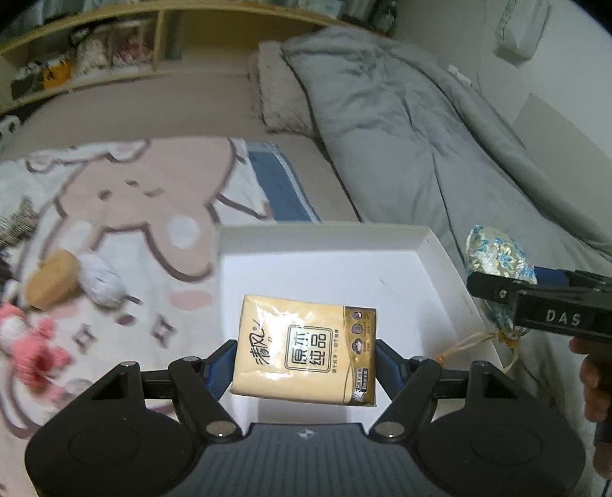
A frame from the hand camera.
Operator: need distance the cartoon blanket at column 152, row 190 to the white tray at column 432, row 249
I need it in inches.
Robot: 17.6 in
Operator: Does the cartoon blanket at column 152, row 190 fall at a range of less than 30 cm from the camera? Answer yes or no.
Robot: no
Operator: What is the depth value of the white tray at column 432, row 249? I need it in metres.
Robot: 0.406 m
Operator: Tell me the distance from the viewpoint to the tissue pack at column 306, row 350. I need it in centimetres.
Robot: 12.6 cm
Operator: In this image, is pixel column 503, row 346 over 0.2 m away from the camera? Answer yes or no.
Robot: yes
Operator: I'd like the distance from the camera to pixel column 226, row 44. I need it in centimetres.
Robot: 86.5 cm
